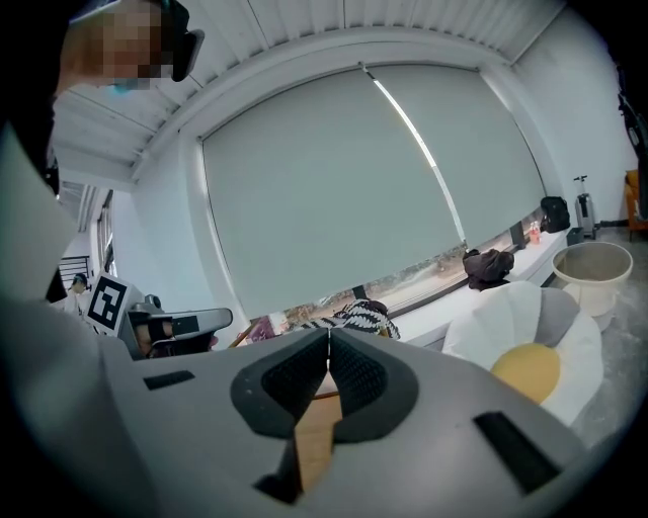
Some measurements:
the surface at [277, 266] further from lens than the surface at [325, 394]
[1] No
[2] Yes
2
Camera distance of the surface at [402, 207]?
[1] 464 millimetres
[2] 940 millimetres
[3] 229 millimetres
2
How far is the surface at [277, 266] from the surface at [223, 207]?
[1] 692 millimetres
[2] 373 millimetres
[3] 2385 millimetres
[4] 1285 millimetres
1
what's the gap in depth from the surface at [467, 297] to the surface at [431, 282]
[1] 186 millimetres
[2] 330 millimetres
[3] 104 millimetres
2
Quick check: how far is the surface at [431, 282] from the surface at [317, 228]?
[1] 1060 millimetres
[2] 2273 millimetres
1
